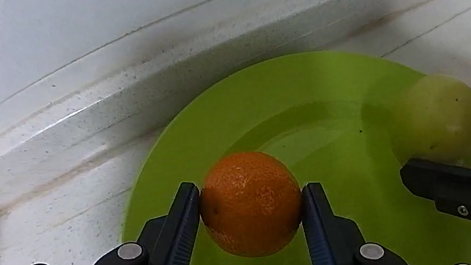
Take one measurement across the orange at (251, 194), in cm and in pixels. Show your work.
Actual size ≈ 3.9 cm
Edge pixels: (251, 151), (251, 257)
Apparent size = 257 - 151 = 106 px
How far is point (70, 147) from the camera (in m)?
0.162
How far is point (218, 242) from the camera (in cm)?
11.0
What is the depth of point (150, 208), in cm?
14.3
